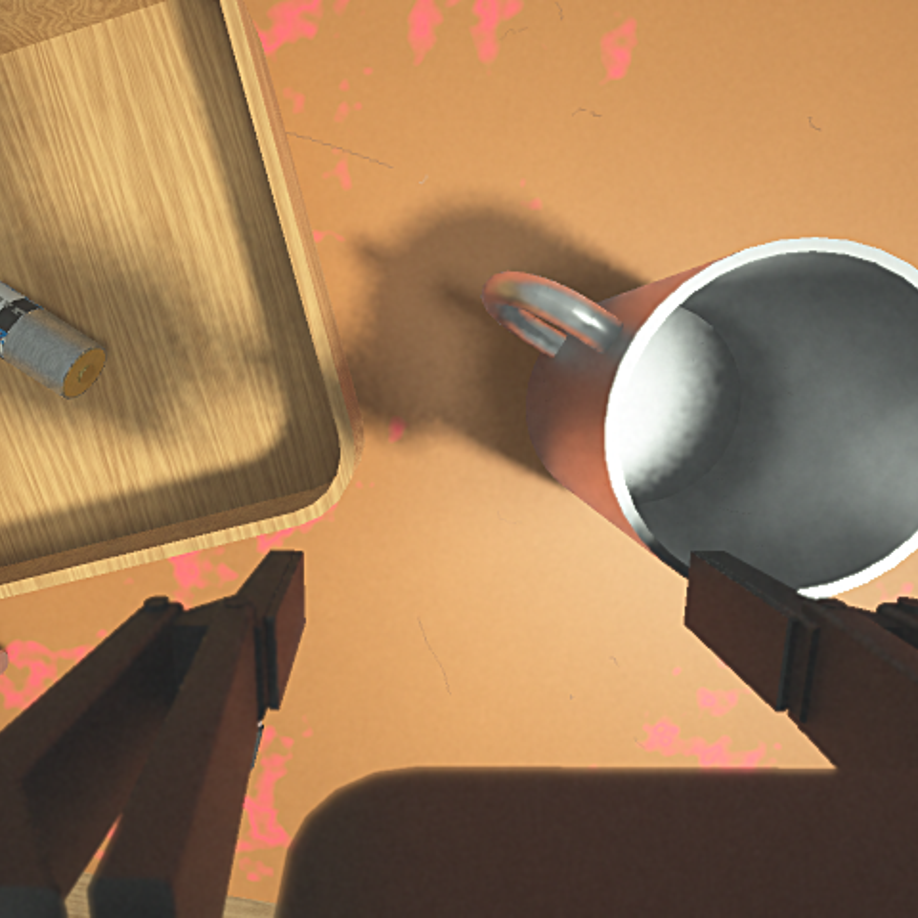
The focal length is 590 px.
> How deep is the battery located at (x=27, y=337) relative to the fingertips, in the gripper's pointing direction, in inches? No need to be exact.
4 inches
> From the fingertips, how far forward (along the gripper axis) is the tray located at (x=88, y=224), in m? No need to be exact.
0.12 metres
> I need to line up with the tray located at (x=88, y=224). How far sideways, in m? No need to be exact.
0.15 metres left
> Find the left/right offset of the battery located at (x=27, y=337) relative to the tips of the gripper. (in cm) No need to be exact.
17 centimetres left
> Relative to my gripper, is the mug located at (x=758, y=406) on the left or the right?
right
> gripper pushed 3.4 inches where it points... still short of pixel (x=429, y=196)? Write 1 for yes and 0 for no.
1
